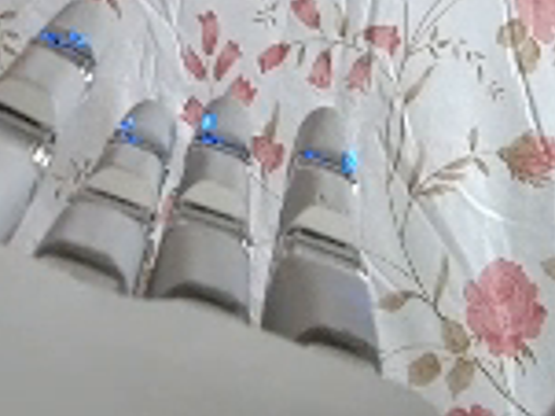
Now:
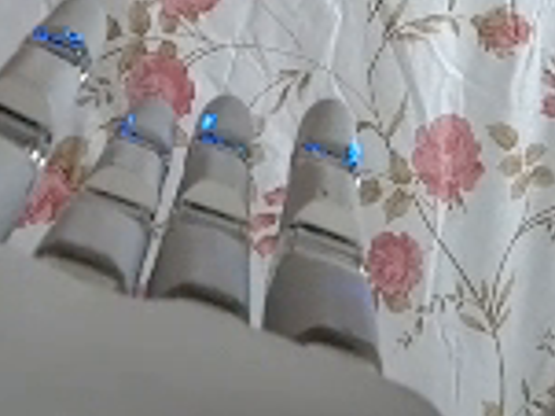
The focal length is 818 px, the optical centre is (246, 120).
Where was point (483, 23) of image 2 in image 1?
[511, 155]
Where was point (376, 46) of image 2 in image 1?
[402, 208]
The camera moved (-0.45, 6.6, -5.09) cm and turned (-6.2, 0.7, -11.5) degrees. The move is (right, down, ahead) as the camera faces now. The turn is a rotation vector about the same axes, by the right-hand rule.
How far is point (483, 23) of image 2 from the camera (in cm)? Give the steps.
Same point in image 1: (511, 155)
Lens distortion: small, but non-square pixels can throw off triangulation
Estimated depth: about 63.1 cm
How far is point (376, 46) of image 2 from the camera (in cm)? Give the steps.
Same point in image 1: (402, 208)
Lens distortion: small, but non-square pixels can throw off triangulation
Estimated depth: about 61.3 cm
